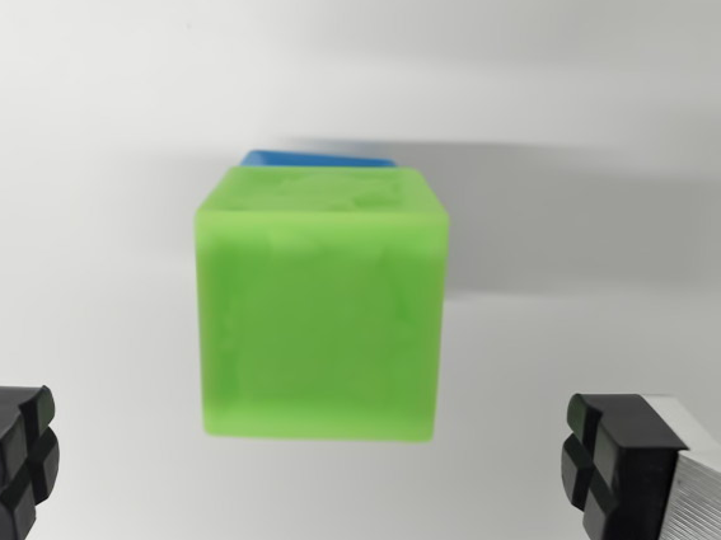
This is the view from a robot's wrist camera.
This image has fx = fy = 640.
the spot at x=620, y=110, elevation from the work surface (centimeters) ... 0.0
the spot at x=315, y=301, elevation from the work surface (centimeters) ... 10.6
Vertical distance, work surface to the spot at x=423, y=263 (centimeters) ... 10.5
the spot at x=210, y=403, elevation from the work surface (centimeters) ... 10.5
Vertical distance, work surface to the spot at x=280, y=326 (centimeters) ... 10.6
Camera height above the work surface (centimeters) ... 23.4
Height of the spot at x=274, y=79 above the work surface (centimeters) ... 0.0
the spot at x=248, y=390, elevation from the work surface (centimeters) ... 10.5
